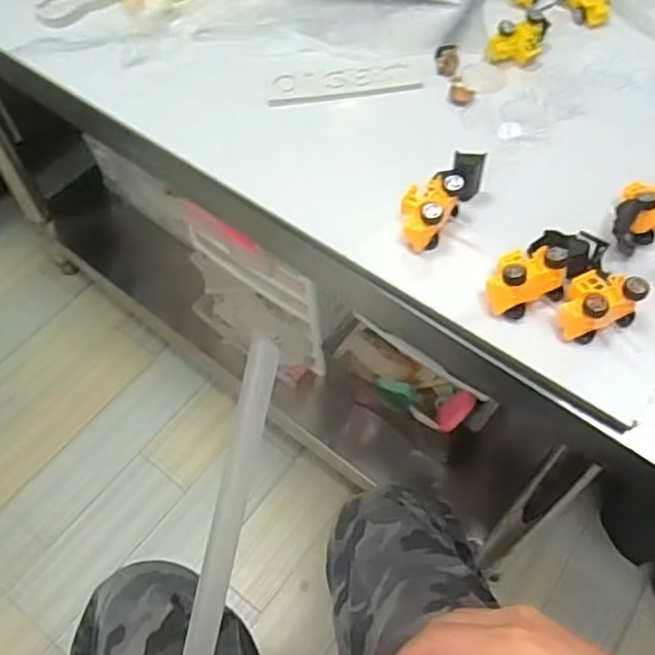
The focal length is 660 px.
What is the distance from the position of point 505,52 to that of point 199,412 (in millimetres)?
873

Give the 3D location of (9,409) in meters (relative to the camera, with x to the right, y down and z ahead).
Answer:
(-0.582, 0.149, 1.225)

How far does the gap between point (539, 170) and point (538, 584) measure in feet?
2.747

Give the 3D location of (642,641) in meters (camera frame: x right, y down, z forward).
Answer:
(0.500, 0.498, 1.054)

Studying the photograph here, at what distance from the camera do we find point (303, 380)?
3.637 ft

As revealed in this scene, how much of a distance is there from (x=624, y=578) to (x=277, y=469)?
0.604m

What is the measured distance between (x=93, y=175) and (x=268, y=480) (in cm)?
66.1

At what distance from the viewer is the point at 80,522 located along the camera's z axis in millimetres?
1148

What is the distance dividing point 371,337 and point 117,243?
0.572 meters

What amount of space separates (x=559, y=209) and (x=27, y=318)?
1193 millimetres

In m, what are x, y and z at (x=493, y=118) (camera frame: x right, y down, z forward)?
(0.136, -0.170, 0.531)

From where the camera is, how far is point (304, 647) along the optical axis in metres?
1.029

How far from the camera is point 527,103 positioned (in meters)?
0.537

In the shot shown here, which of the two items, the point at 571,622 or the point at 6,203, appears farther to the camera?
the point at 6,203

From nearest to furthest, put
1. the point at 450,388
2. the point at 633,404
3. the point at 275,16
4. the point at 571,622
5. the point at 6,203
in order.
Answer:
the point at 633,404, the point at 275,16, the point at 450,388, the point at 571,622, the point at 6,203

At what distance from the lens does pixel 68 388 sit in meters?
1.253

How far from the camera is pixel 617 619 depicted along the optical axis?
3.523 ft

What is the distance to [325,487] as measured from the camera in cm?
116.5

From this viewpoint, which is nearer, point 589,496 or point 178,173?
point 178,173

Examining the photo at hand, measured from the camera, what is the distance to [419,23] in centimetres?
59.1

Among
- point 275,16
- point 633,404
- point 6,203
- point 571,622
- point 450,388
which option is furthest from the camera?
point 6,203

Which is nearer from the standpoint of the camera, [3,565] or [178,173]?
[178,173]

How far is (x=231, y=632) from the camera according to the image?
647mm
